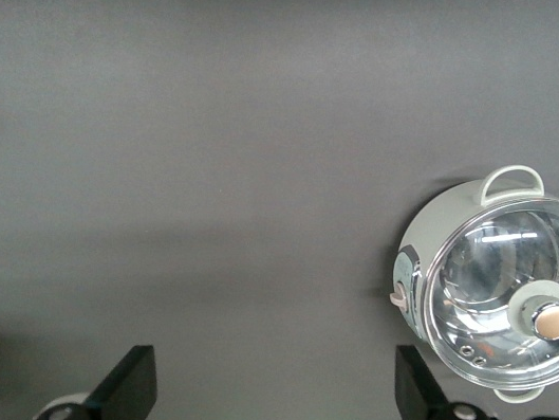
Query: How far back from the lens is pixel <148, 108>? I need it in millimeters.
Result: 550 millimeters
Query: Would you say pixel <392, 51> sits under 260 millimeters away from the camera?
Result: no
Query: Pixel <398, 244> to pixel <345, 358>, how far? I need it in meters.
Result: 0.200 meters
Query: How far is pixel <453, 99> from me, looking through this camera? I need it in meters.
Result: 0.535 meters
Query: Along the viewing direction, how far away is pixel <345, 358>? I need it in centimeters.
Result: 63.4 centimeters
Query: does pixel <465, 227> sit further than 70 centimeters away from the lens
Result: no
